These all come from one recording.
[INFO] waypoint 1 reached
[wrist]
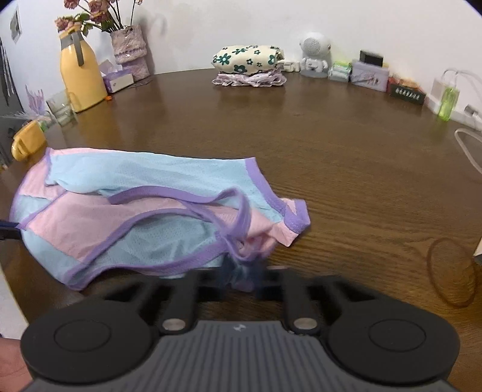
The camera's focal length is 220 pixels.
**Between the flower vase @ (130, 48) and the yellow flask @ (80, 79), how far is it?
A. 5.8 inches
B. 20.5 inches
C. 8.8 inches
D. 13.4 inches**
C.

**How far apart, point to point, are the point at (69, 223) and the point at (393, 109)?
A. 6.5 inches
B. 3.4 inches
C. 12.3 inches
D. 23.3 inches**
D.

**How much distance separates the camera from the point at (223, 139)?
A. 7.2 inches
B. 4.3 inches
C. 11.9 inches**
C.

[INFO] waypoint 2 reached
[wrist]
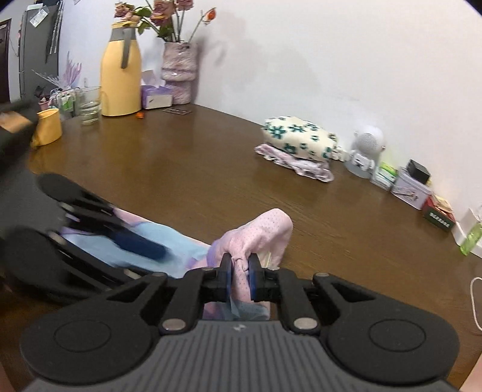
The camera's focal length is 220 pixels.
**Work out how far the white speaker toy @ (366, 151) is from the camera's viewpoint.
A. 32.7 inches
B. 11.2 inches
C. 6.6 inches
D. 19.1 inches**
D.

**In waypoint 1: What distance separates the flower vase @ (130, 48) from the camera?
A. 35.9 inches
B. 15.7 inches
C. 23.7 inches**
C.

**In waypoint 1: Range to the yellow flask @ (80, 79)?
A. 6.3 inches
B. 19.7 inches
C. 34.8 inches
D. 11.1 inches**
B.

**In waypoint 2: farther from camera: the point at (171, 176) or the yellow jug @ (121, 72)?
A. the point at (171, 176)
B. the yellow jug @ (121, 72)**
B.

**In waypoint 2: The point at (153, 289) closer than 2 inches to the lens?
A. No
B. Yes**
A.

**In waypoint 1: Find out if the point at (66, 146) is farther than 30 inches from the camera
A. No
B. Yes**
A.

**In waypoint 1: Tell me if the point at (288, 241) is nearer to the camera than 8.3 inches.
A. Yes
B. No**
A.

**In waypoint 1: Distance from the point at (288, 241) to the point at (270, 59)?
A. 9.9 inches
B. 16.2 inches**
B.

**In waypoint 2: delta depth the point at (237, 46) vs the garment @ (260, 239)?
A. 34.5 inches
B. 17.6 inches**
B.

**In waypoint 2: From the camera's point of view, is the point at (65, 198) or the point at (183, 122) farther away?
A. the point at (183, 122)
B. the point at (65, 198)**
A.

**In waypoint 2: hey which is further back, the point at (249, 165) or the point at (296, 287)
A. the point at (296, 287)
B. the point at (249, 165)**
B.

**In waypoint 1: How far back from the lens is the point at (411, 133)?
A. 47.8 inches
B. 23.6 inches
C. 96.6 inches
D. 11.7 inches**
D.

